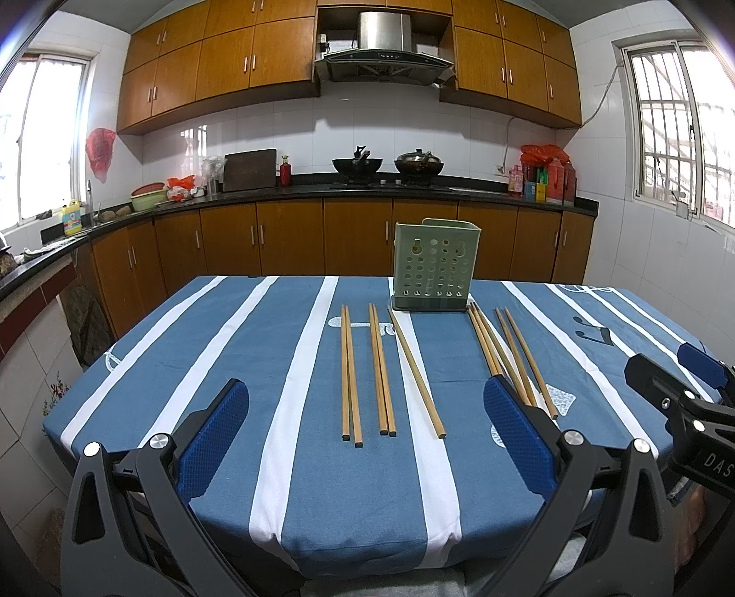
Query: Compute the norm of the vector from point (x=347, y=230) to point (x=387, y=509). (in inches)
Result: Estimated: 57.8 inches.
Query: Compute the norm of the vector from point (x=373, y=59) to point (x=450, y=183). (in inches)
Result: Estimated: 42.9 inches.
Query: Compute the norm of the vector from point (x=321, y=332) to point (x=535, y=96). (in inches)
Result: Estimated: 85.5 inches.
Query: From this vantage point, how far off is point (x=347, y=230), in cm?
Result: Close to 153.1 centimeters.
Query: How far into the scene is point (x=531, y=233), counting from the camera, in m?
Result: Maybe 1.578 meters.
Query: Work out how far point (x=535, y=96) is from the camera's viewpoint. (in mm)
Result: Looks like 1357 millimeters.
